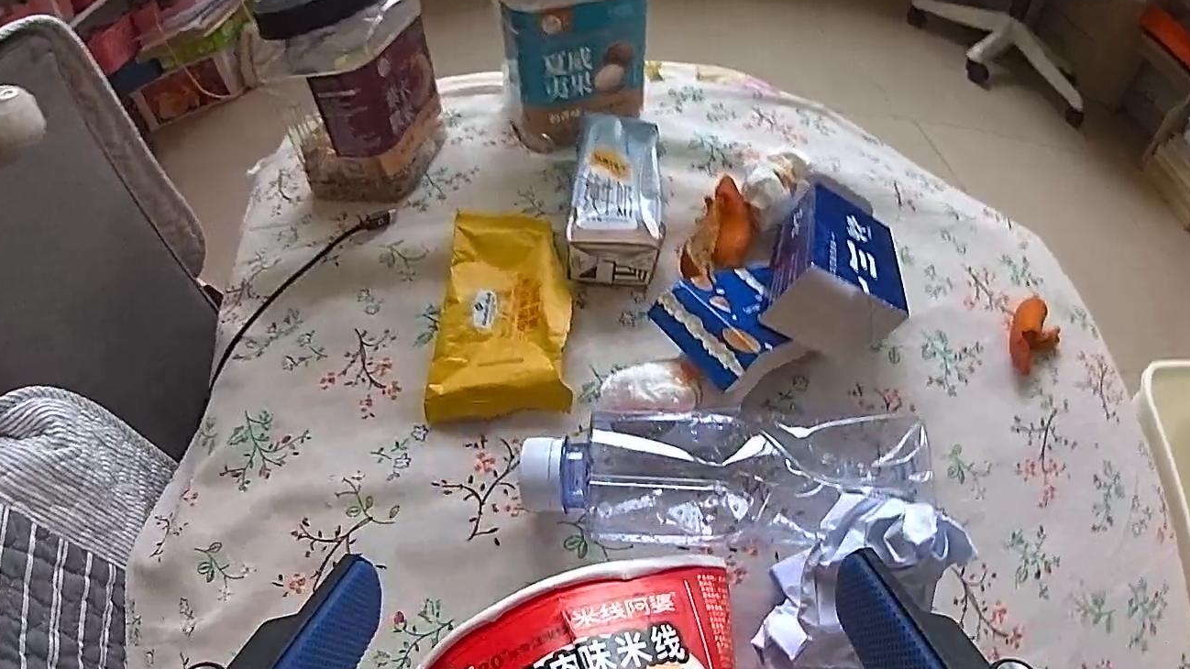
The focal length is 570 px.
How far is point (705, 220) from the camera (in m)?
0.320
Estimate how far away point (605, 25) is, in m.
0.306
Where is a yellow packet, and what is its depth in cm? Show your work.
Position in the image: (501, 314)
Edge pixels: (439, 317), (570, 317)
Size in pixels = 570 - 439 = 131 px
Actual size: about 7.0 cm
Distance = focal length * actual size / size in pixels = 570 * 7.0 / 131 = 30.5 cm
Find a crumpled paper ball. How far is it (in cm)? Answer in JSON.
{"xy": [808, 611], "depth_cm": 17.6}
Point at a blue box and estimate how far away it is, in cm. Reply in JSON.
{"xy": [812, 278], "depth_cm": 23.7}
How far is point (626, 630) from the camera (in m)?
0.188
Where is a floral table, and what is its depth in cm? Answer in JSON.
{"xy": [299, 456], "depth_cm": 27.1}
